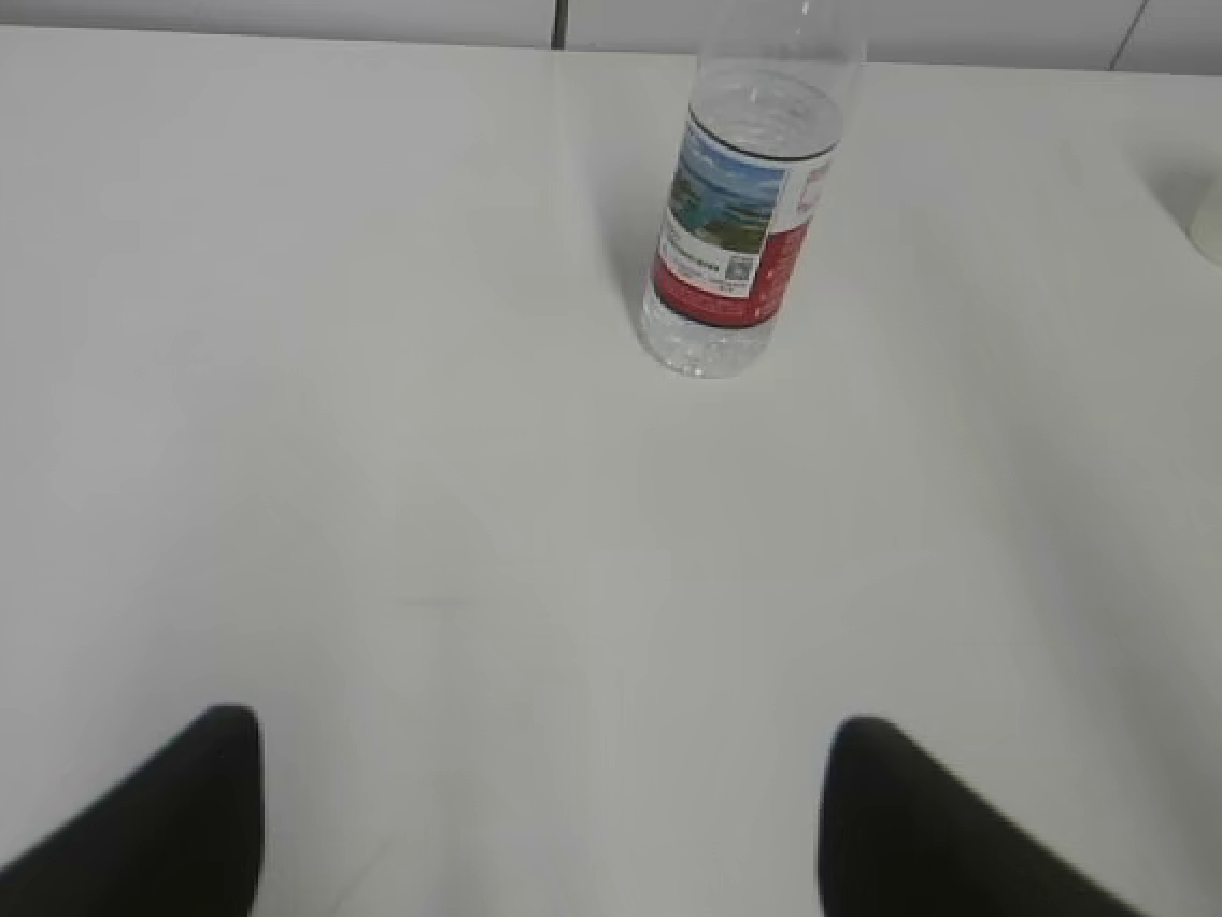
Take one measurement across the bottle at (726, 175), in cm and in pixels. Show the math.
True span ~ 5.8 cm
Opposite edges: (676, 161), (816, 201)
Span in the image = sqrt((816 - 676)**2 + (201 - 161)**2) = 146 px
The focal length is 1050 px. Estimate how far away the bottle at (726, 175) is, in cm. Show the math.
Depth = focal length * true span / span in the image = 1050 * 5.8 / 146 = 41.7 cm
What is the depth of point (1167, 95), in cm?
70.7
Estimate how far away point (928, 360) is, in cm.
50.9
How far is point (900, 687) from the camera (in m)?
0.386
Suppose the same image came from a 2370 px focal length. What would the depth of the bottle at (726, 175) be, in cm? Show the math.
Depth = focal length * true span / span in the image = 2370 * 5.8 / 146 = 94.2 cm
